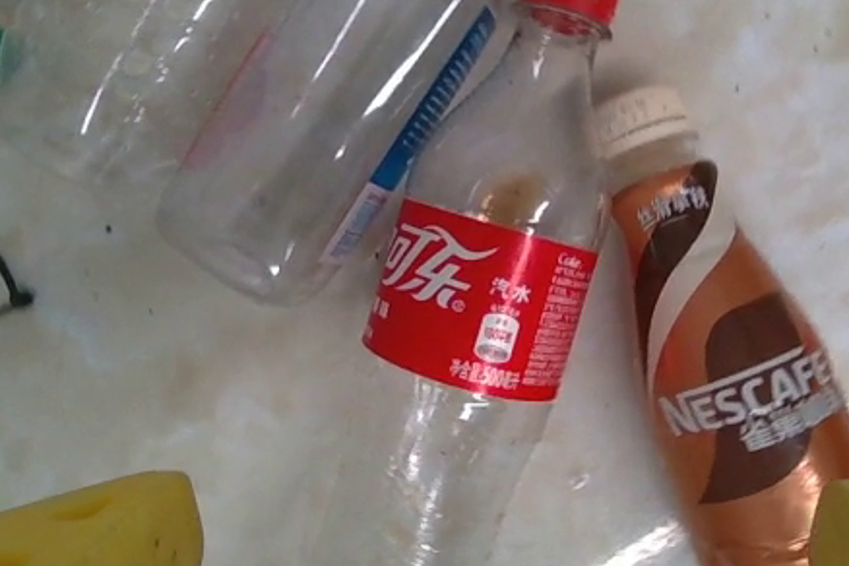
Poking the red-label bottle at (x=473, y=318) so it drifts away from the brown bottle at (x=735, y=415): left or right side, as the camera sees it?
right
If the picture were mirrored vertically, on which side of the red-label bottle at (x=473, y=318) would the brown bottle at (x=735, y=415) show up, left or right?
right
